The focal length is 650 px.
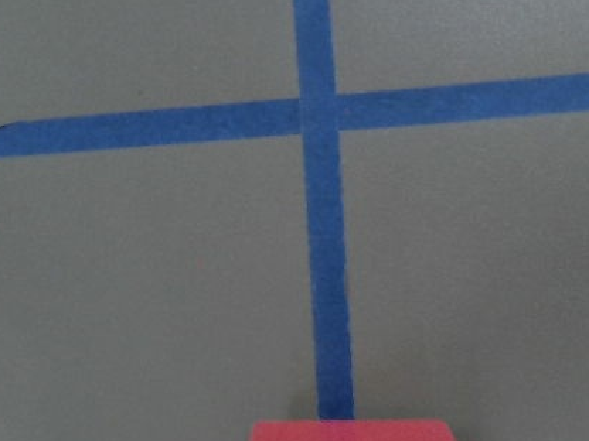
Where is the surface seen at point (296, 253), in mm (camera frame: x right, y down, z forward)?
(1, 9, 181)

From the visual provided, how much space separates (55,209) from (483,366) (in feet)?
0.420

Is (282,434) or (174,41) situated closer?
(282,434)

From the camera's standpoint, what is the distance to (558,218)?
17.4 centimetres

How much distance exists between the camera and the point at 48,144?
7.51 inches

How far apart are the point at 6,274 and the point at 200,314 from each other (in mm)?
59

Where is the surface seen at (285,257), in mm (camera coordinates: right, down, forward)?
(-3, 10, 181)

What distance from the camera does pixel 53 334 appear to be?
7.40 inches

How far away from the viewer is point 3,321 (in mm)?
190

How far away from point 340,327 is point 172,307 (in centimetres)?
4.8

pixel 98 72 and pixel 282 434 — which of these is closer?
pixel 282 434

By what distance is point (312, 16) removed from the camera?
0.602 ft

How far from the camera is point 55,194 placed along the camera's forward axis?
0.190m

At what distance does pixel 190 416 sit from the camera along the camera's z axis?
182mm

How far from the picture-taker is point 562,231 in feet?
0.569

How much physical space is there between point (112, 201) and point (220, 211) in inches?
1.24

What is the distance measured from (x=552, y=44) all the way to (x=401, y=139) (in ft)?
0.155

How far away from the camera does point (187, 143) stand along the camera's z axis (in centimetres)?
18.6

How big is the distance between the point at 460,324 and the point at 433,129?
54 mm

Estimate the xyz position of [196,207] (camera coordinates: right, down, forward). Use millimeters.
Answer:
(-28, -4, 185)
